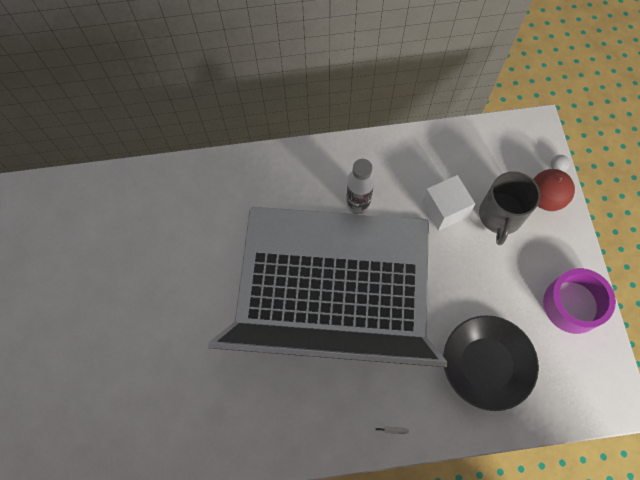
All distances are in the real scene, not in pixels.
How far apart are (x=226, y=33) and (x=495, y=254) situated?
0.639m

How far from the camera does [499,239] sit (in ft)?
3.180

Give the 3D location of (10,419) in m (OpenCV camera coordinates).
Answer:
(-0.473, 0.274, 0.932)

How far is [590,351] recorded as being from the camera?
0.959m

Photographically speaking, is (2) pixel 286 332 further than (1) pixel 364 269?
No

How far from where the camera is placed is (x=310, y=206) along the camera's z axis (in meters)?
1.050

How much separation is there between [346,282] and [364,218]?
11.7 cm

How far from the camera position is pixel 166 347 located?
0.968 metres

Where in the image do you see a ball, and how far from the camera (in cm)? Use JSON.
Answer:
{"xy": [560, 162], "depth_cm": 104.1}

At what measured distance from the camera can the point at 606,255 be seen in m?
1.776

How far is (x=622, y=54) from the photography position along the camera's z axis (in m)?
2.018

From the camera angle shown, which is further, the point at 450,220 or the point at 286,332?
the point at 450,220

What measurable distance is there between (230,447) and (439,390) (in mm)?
329

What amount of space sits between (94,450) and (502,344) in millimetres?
646

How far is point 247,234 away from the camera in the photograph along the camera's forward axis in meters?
1.020

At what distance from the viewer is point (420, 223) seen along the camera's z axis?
102.4 centimetres

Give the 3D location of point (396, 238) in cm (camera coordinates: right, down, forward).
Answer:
(12.7, -0.2, 101.5)

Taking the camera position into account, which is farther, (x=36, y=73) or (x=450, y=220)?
(x=36, y=73)
